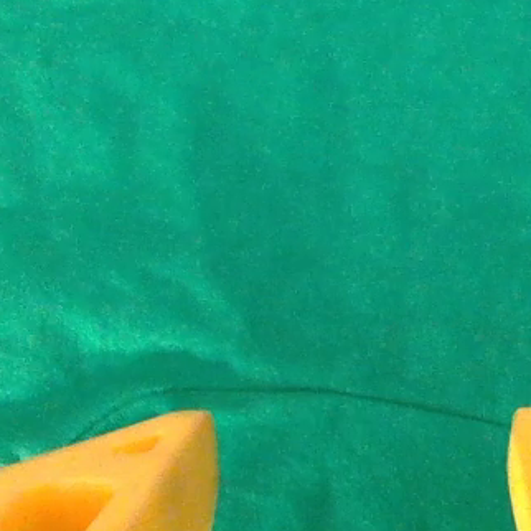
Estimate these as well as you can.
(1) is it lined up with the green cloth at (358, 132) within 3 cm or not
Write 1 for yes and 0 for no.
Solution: 1
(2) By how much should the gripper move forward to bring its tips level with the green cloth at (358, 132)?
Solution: That'd be 0.089 m.
